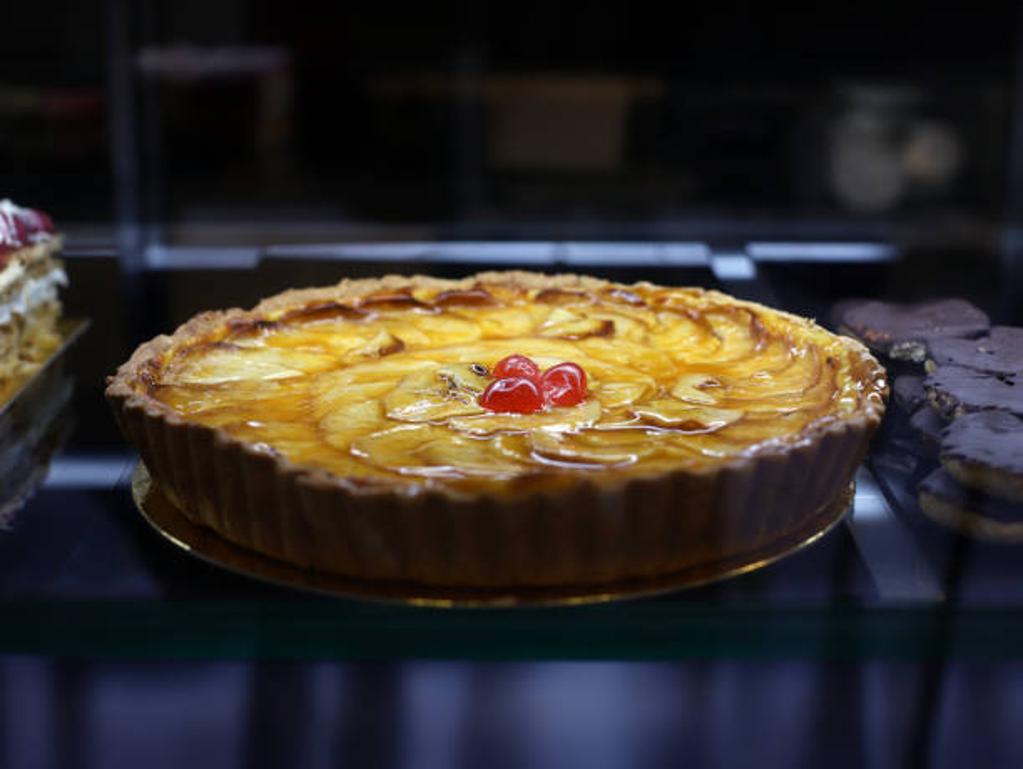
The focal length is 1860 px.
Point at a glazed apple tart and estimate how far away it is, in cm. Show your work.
Pixel: (502, 427)
Edges: (121, 427), (870, 427)
Size in pixels = 870 − 121 = 749 px
Real size ≈ 25.7 cm
Distance = focal length × real size ÷ size in pixels = 1860 × 25.7 ÷ 749 = 63.8 cm
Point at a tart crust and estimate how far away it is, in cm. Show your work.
Pixel: (482, 514)
Edges: (141, 453), (836, 493)
Size in pixels = √((836 − 141)² + (493 − 453)²) = 696 px
Real size ≈ 21.8 cm
Distance = focal length × real size ÷ size in pixels = 1860 × 21.8 ÷ 696 = 58.3 cm
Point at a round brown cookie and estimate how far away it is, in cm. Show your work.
Pixel: (913, 325)
Edges: (844, 326), (990, 321)
Size in pixels = √((990 − 844)² + (326 − 321)²) = 146 px
Real size ≈ 5.9 cm
Distance = focal length × real size ÷ size in pixels = 1860 × 5.9 ÷ 146 = 75.2 cm
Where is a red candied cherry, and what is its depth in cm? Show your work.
Pixel: (512, 397)
Edges: (480, 395), (542, 398)
Size in pixels = √((542 − 480)² + (398 − 395)²) = 62 px
Real size ≈ 2.2 cm
Distance = focal length × real size ÷ size in pixels = 1860 × 2.2 ÷ 62 = 66.0 cm
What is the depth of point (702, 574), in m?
0.58
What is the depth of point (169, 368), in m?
0.71
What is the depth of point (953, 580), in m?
0.55
